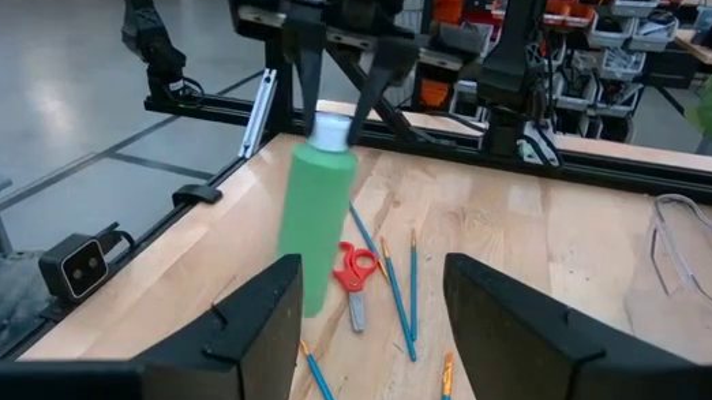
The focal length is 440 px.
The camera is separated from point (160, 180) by 89.5 in.
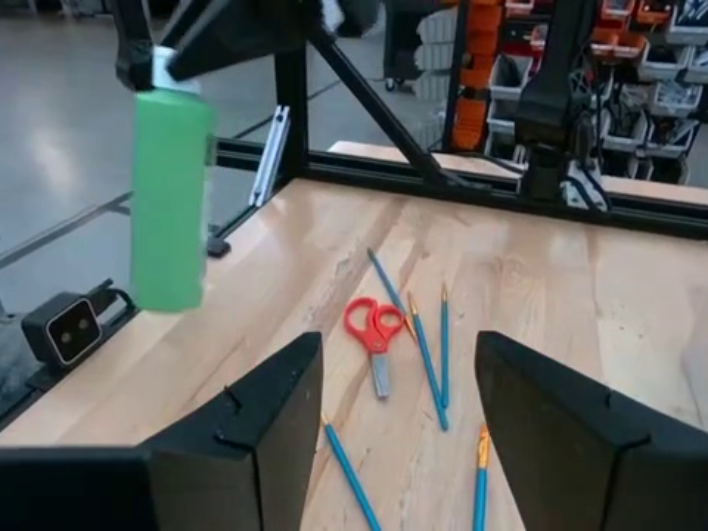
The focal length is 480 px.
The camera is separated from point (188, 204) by 11.3 in.
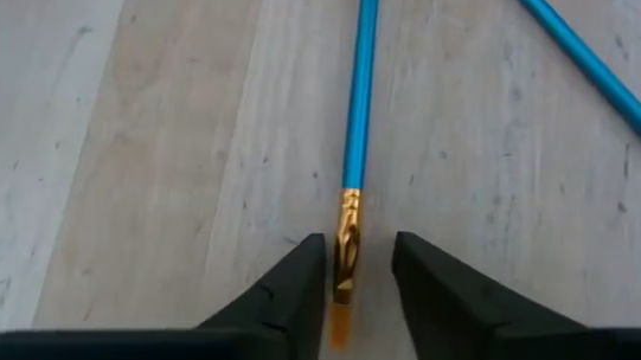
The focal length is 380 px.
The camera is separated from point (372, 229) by 4.2 in.
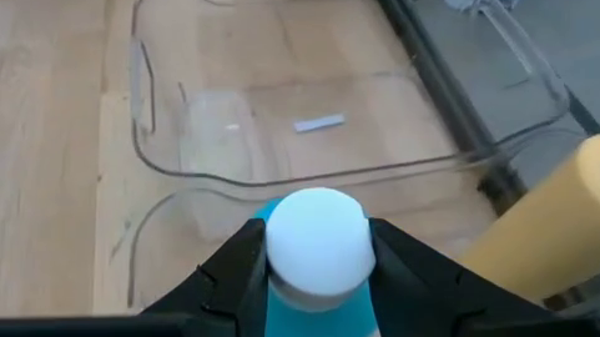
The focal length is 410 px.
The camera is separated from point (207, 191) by 12.3 in.
